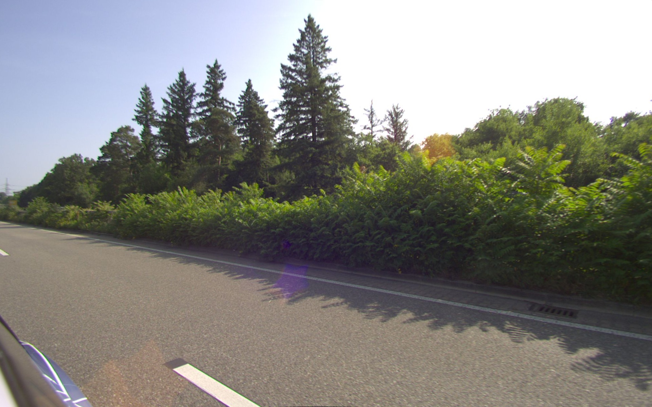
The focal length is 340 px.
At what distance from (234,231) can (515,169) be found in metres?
7.77

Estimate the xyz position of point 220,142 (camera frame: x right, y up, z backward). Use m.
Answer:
(-17.28, 10.14, -58.57)

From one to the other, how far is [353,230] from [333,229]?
0.62m

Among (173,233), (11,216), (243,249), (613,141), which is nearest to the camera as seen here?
(243,249)

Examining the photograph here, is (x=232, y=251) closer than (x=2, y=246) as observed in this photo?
Yes

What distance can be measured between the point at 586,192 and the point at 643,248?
1105mm

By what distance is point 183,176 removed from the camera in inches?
2373

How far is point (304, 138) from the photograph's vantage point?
1867 inches

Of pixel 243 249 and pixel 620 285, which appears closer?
pixel 620 285

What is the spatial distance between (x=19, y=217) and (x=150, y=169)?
36.7m

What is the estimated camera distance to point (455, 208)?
6302mm

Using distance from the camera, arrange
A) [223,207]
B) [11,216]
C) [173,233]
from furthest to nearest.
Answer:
[11,216]
[173,233]
[223,207]

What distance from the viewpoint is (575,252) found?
202 inches

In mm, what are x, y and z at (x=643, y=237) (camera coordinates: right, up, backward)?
(4512, -479, -4743)

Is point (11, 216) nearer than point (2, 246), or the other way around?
point (2, 246)

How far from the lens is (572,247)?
506 centimetres

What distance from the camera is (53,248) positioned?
13.4 metres

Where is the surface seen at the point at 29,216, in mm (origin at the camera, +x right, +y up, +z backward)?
(-31768, -1539, -36850)

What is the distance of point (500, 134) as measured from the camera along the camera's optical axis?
4046cm

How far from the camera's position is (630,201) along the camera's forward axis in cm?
489

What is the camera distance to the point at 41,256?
1090 cm

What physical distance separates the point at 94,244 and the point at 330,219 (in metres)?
12.0

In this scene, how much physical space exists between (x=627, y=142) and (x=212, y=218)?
3130 cm
